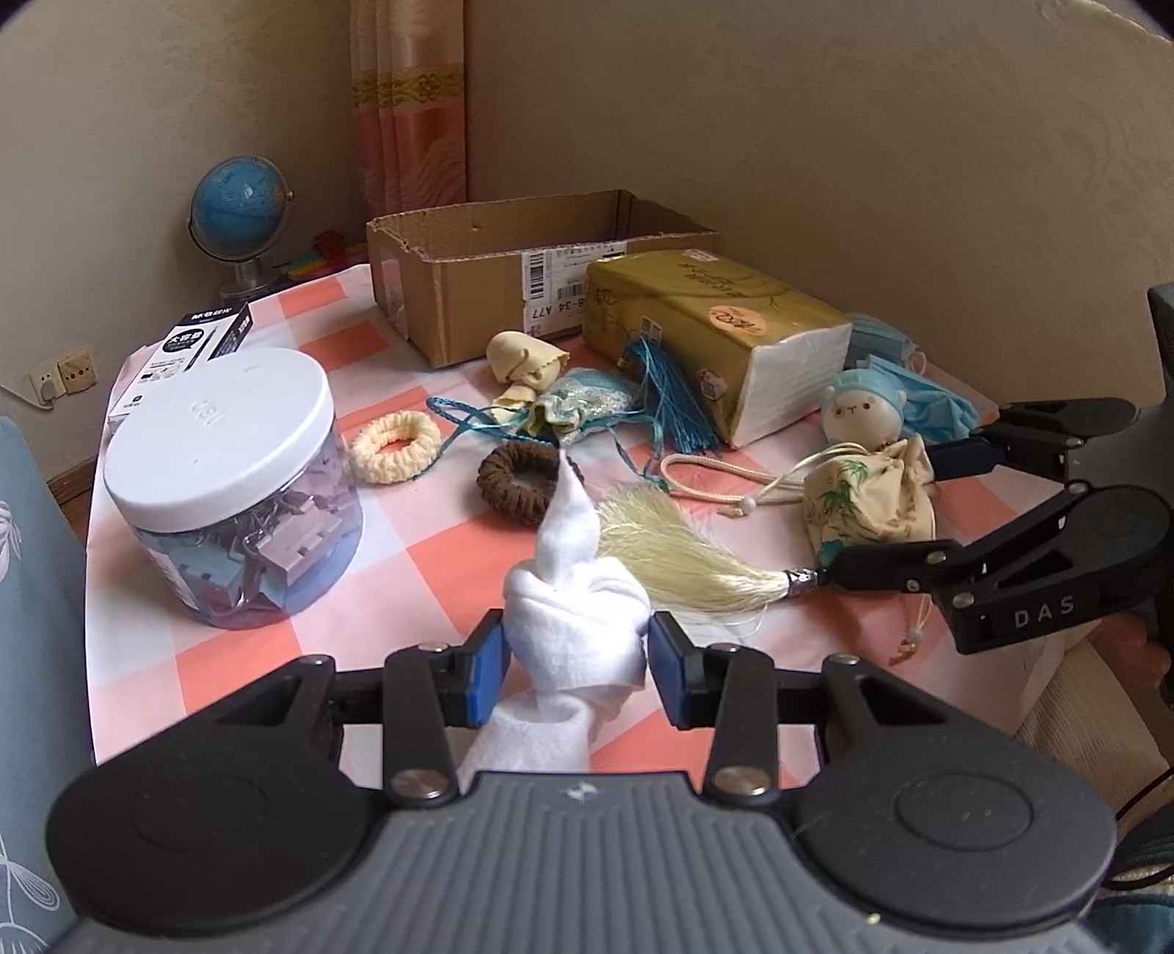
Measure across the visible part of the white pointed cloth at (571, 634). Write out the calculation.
True size ≈ 3.7 cm
Edges: (503, 618), (643, 651)
Size in the image = sqrt((643 - 503)^2 + (651 - 618)^2) = 144 px
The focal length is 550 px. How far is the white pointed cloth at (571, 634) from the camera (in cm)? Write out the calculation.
Distance = focal length * true size / size in the image = 550 * 3.7 / 144 = 14.1 cm
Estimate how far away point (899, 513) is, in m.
0.200
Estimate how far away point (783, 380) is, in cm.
25.8
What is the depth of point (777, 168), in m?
0.428
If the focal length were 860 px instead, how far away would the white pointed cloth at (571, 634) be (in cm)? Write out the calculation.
Distance = focal length * true size / size in the image = 860 * 3.7 / 144 = 22.1 cm
